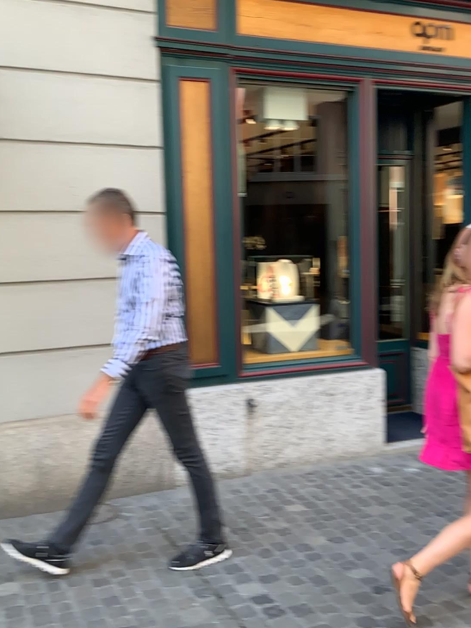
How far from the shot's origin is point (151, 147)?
4243 millimetres

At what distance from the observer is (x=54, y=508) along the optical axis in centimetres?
414

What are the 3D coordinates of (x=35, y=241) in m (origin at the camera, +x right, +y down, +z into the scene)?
(-1.16, -0.42, 4.03)

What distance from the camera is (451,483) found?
4426 millimetres

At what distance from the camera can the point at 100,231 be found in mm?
3215

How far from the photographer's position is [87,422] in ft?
13.8

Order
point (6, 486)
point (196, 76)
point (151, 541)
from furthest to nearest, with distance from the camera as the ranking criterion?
point (196, 76)
point (6, 486)
point (151, 541)

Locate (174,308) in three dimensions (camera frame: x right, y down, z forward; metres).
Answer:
(-0.28, -0.02, 3.18)

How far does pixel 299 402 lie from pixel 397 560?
1565 mm

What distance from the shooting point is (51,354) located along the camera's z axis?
413 cm

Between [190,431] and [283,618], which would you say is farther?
[190,431]

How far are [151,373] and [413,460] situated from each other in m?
2.49

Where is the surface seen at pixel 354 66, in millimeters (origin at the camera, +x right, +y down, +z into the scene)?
(851, -1761, 4837)

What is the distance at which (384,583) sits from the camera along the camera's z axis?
3.28 meters

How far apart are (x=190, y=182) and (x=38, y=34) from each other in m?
1.24

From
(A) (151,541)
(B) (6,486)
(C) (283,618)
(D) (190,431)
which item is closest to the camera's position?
(C) (283,618)

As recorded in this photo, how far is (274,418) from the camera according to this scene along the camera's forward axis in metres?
4.80

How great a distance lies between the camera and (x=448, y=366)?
2.78 meters

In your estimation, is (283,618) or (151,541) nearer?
(283,618)

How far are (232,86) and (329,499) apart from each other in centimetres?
274

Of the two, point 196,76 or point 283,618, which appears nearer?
point 283,618

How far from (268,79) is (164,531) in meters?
3.02

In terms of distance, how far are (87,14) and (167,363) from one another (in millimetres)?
2221
